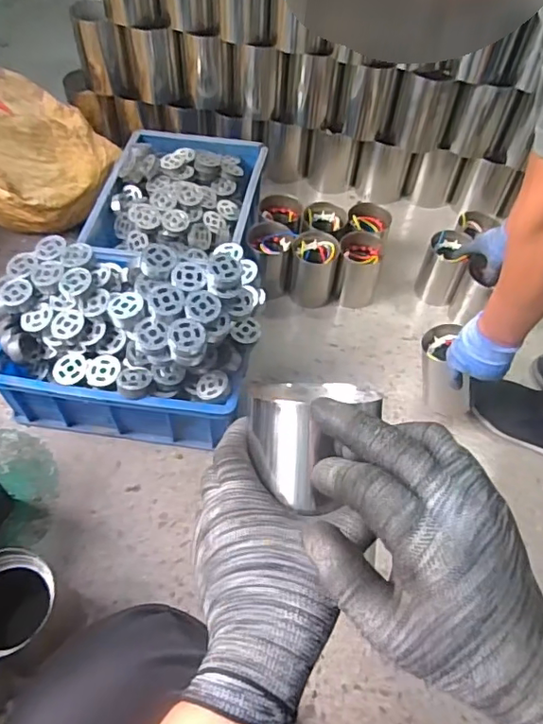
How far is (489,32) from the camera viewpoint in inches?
41.19

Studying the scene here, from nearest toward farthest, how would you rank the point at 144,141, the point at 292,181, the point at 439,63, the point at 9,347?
the point at 9,347, the point at 439,63, the point at 144,141, the point at 292,181

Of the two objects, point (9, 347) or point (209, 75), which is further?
point (209, 75)

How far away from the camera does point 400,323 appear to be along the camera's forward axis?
3.820 feet

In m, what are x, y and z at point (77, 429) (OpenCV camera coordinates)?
(-0.342, 0.119, 0.978)

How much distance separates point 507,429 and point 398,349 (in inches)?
10.03

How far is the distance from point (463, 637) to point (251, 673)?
0.352 feet

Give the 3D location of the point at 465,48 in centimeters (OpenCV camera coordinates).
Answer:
(37.9, -61.1, 108.3)

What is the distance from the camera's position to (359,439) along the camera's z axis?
11.59 inches

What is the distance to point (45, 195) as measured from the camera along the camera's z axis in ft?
3.605

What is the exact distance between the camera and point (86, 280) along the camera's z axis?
0.884 meters

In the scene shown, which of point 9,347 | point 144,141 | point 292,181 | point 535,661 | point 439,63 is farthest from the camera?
point 292,181

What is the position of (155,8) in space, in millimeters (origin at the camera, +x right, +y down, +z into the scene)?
(-250, -762, 1197)

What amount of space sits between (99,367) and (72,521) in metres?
0.248

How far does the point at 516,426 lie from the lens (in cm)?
100.5

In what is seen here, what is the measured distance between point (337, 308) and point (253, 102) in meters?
0.536

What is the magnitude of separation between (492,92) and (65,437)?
1085 millimetres

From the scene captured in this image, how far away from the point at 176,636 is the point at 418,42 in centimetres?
115.1

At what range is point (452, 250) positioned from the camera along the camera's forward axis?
3.766 feet

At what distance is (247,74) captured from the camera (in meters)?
1.243

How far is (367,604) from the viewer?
10.57 inches

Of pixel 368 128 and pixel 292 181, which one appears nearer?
pixel 368 128
